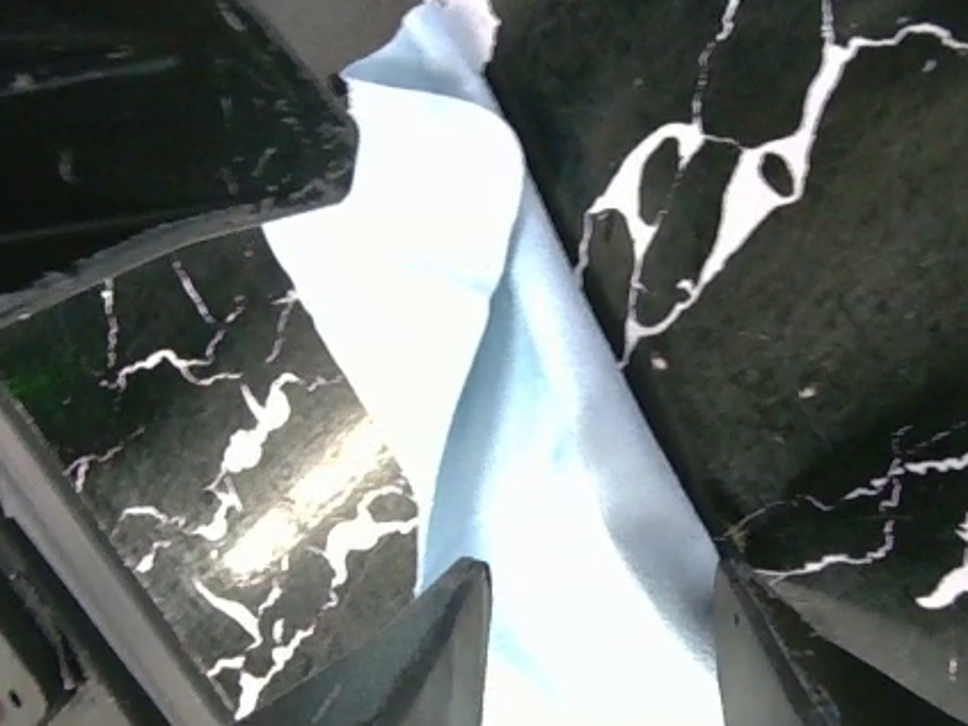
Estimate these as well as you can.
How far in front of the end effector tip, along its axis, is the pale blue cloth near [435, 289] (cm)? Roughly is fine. 3 centimeters
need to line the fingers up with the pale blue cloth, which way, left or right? left
